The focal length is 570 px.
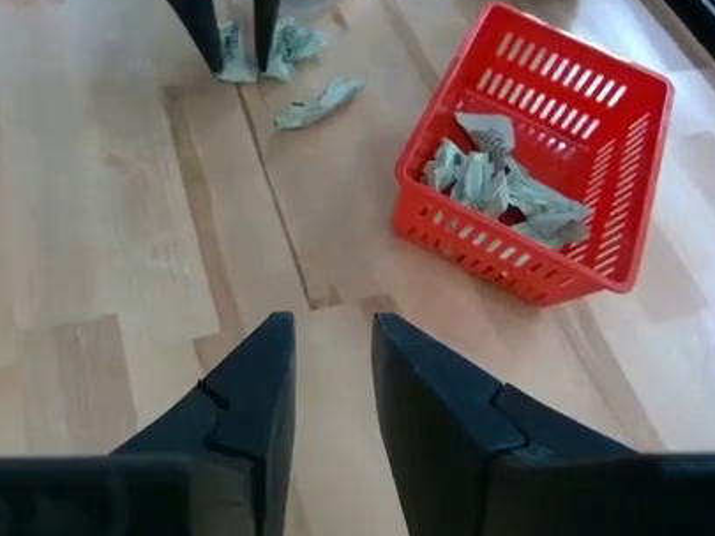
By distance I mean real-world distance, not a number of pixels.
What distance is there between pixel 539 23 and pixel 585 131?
73 mm

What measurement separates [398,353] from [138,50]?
0.31 meters

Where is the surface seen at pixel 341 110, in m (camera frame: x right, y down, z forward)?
(-0.010, -0.095, 0.343)

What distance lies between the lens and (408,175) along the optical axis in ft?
0.92

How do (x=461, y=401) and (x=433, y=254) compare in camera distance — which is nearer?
(x=461, y=401)

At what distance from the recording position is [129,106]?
0.31 meters

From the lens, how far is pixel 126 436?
0.760ft

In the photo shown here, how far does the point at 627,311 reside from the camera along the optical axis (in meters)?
0.32

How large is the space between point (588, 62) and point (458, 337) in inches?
6.95

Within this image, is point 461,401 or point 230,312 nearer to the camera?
point 461,401

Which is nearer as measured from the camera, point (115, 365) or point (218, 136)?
point (115, 365)

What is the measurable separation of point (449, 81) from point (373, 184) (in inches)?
2.64

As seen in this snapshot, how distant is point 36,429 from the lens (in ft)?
0.73

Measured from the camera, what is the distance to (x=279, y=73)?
33.6 cm

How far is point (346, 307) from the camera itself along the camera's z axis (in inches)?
11.15

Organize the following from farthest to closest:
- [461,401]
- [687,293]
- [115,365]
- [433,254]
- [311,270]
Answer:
[687,293], [433,254], [311,270], [115,365], [461,401]

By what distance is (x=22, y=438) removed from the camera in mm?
221

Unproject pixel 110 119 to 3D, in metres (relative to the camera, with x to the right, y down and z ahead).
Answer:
(-0.136, -0.082, 0.301)

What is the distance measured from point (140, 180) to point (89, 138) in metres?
0.04

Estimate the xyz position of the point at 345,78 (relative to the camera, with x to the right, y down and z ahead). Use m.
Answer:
(-0.008, -0.119, 0.357)

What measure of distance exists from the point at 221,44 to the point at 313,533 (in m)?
0.26

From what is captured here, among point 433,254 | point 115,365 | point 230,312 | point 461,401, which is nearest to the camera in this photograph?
point 461,401

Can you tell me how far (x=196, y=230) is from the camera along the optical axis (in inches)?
11.14
